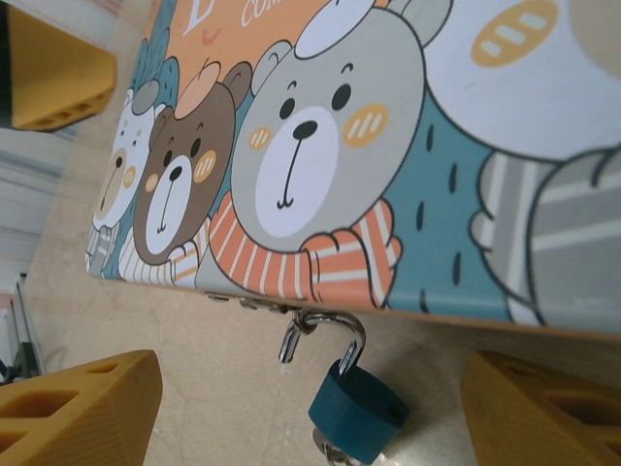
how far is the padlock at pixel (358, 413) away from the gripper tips Roughly 23 millimetres
